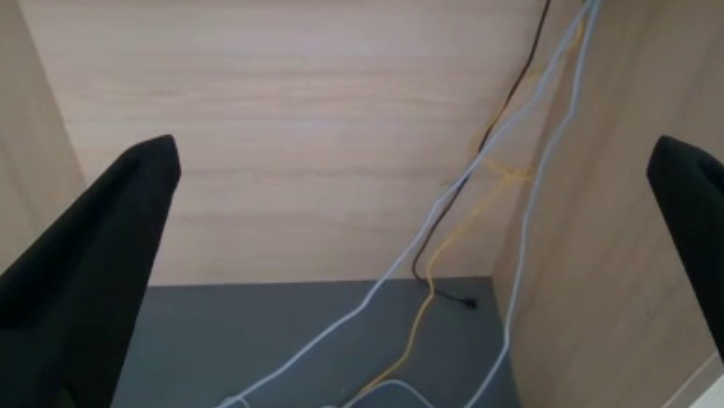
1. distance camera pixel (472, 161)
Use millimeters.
997 millimeters.
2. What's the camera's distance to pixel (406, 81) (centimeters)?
88.2 centimeters.
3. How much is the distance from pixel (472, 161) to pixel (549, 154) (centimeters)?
12.4 centimeters.
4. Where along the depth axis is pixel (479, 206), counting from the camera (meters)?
1.080 meters.
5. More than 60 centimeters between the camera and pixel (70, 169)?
Yep.
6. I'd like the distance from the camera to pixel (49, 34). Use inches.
30.5 inches.
